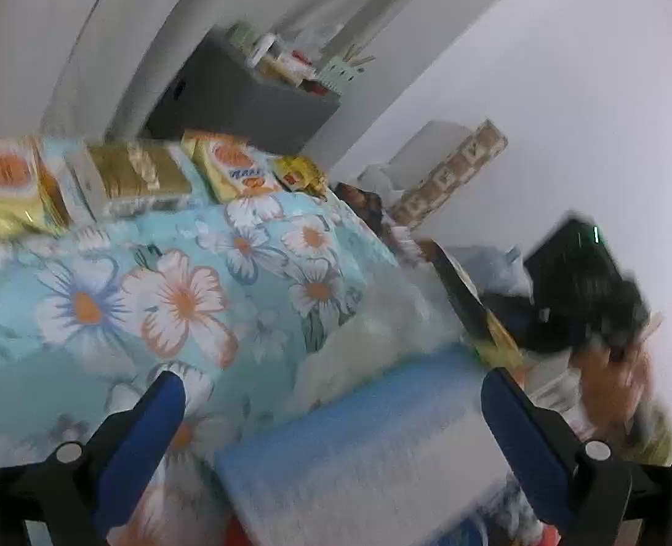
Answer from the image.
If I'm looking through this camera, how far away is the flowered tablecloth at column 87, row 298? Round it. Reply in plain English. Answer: The flowered tablecloth at column 87, row 298 sits about 16 centimeters away.
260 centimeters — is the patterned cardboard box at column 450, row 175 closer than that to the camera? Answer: yes
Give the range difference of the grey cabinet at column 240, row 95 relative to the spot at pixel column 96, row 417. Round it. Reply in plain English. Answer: Roughly 81 centimeters farther from the camera.
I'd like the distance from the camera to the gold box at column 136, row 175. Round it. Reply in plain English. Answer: Maybe 22 centimeters.
